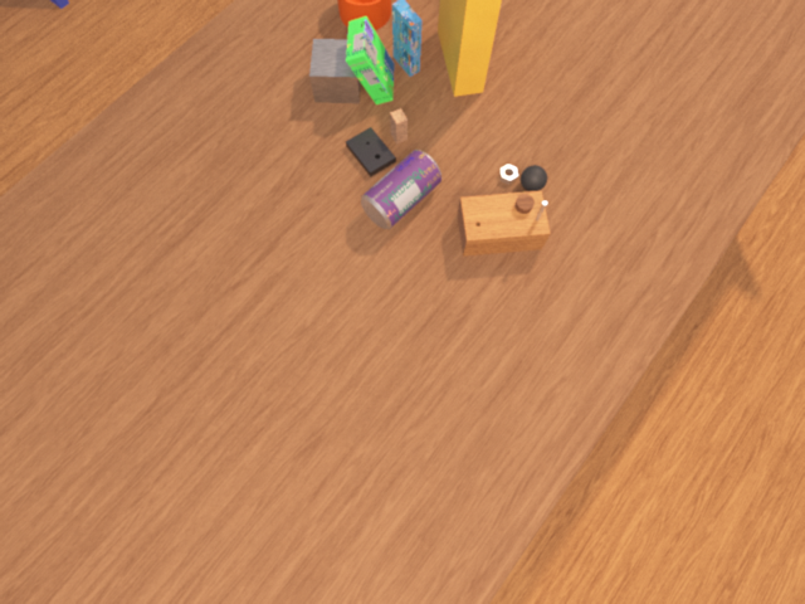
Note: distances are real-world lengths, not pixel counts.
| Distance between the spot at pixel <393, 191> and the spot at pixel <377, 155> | 11.8 cm |
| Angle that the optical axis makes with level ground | 70 deg |
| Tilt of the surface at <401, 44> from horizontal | 90 deg |
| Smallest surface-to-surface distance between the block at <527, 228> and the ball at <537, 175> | 2.0 cm |
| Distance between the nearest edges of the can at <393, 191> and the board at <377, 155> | 2.7 cm |
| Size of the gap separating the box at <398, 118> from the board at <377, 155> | 2.1 cm |
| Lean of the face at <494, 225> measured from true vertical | 90 deg |
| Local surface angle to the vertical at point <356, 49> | 67 deg |
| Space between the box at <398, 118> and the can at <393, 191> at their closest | 5.0 cm |
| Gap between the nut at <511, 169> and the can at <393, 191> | 10.2 cm |
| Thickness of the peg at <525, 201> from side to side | 2.7 cm |
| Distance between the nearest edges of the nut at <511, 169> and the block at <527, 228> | 4.7 cm |
